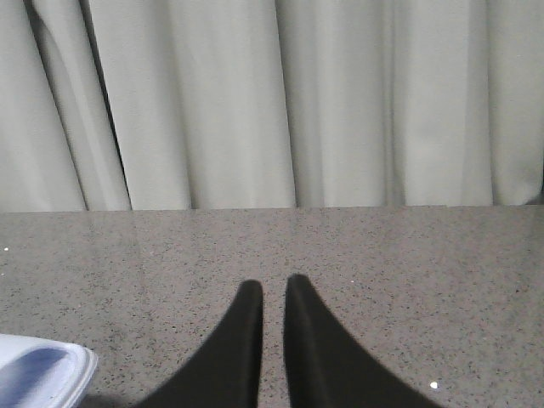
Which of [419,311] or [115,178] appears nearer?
[419,311]

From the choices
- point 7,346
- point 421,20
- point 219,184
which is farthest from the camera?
point 219,184

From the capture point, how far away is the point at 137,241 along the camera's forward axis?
56.8 centimetres

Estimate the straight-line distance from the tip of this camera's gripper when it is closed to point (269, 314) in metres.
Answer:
0.308

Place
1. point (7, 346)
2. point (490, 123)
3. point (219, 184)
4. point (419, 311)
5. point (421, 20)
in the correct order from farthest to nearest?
1. point (219, 184)
2. point (490, 123)
3. point (421, 20)
4. point (419, 311)
5. point (7, 346)

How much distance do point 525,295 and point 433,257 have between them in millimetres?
101

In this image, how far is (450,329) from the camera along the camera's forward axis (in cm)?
38.0

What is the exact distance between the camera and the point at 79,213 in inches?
26.28

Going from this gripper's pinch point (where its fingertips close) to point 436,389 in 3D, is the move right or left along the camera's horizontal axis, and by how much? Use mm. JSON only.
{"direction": "right", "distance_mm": 122}

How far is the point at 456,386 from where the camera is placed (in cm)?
32.1

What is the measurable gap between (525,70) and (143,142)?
53.1cm

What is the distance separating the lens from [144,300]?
44.3 centimetres

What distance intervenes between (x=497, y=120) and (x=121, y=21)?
51.7cm

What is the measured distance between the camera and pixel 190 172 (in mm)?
653

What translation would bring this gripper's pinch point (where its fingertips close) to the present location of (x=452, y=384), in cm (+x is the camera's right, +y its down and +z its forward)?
(13.6, 11.4, 20.6)

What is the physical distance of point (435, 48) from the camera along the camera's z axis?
541mm

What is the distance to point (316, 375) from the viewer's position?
0.235ft

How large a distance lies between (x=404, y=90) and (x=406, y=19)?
0.089 m

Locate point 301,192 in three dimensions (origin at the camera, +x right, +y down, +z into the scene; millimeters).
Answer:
(41, -4, 648)

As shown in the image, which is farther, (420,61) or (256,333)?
(420,61)

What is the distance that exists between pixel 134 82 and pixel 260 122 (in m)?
0.184

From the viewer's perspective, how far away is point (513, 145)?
0.575 metres

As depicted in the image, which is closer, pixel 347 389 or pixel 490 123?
pixel 347 389

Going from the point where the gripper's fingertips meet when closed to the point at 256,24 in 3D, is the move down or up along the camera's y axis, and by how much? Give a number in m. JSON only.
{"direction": "up", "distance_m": 0.253}

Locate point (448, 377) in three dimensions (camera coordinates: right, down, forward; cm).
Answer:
(13.6, 14.3, 33.0)

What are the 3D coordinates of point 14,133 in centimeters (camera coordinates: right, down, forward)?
(-39.3, -9.4, 63.3)

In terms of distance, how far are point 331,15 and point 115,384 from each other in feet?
1.547
